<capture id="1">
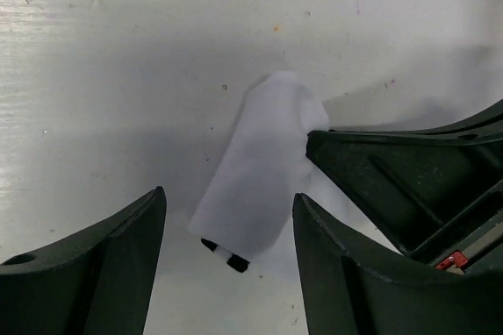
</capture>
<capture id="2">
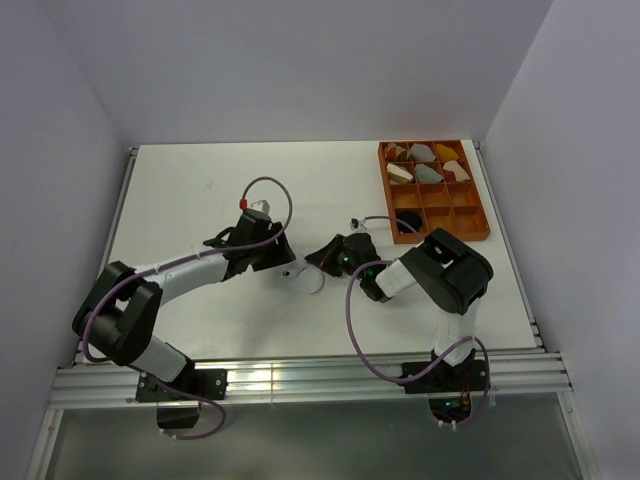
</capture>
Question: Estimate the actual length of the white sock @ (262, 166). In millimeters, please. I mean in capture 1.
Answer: 117 mm

